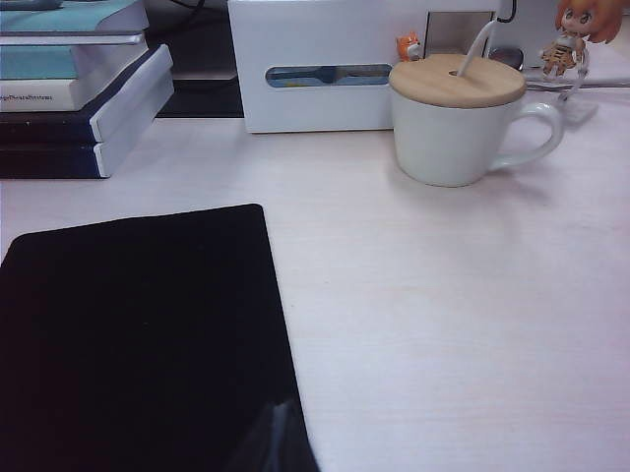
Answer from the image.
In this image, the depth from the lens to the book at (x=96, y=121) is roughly 0.381 metres.
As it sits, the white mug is 0.070 metres tall.
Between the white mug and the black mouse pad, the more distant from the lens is the white mug.
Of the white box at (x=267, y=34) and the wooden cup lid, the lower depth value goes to the wooden cup lid.
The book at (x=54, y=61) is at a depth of 0.380 metres.
